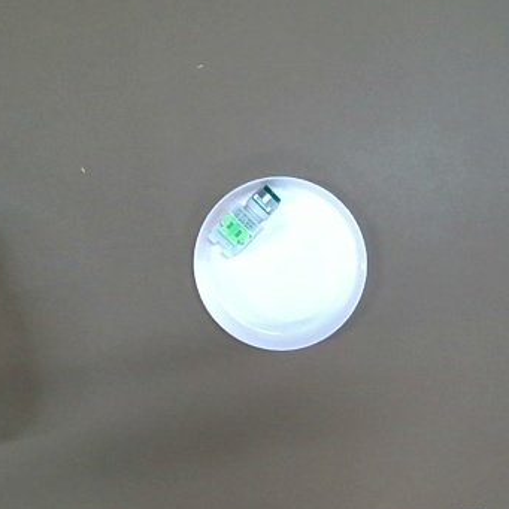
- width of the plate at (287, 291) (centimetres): 18
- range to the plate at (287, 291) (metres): 0.63
